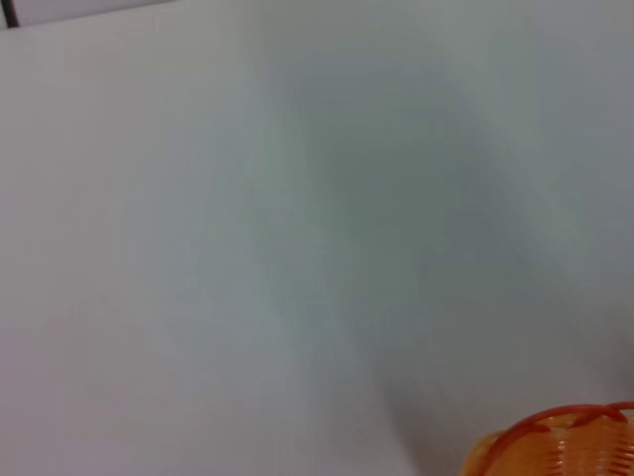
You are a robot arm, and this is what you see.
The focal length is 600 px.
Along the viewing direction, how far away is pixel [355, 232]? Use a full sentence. Along the camera's viewing axis, pixel [355, 232] is 30.6 cm out.
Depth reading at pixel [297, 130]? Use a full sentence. The depth of pixel [297, 130] is 32.0 cm.
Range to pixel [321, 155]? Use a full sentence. Pixel [321, 155] sits 31.8 cm from the camera.
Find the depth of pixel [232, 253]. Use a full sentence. The camera sees pixel [232, 253] at a depth of 28.4 cm.
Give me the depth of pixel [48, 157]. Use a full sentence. Relative to the camera, pixel [48, 157] sits at a depth of 28.2 cm.
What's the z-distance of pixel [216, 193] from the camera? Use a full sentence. Pixel [216, 193] sits 29.4 cm from the camera.
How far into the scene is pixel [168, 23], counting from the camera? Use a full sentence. The camera depth at pixel [168, 23] is 33.0 cm.
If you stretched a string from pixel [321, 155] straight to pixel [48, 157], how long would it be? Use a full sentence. The 3D distance between pixel [321, 155] and pixel [48, 157] comes to 13.3 cm.
